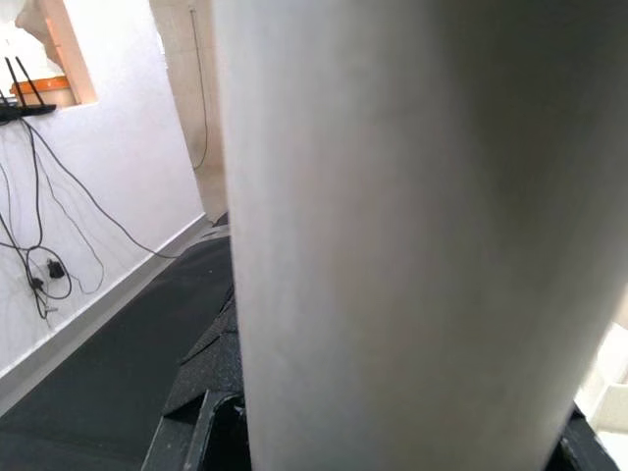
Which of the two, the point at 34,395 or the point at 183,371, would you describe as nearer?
the point at 183,371

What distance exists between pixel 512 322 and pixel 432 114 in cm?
2.7

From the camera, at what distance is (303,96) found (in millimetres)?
40

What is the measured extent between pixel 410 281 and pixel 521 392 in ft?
0.080

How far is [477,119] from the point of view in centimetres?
3.8

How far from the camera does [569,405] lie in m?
0.060

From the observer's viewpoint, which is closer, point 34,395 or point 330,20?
point 330,20

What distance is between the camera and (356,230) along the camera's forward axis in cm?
4.3

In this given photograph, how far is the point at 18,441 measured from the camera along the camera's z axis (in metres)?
0.274

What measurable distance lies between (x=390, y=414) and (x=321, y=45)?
0.045 m

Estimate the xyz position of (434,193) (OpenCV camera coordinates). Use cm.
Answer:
(1.2, -0.4, 4.0)

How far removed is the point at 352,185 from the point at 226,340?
0.043 meters

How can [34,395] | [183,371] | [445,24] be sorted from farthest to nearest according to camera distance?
[34,395] → [183,371] → [445,24]

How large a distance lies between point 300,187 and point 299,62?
0.042ft

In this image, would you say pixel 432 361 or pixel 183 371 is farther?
pixel 183 371

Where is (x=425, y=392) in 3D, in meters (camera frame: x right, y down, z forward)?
(0.014, 0.020, 0.050)

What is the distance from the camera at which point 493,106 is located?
37 millimetres

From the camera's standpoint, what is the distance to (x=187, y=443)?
0.060m

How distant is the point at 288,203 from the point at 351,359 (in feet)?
0.069

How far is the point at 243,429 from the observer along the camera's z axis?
0.210ft

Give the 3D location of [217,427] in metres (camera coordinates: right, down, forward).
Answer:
(-0.015, 0.031, 0.062)

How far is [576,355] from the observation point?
54mm

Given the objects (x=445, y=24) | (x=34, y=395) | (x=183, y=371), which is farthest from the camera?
(x=34, y=395)
